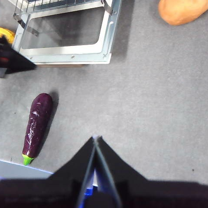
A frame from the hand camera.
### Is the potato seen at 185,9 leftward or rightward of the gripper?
Hmm, right.

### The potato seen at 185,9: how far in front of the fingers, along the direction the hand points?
Around 244 mm to go.

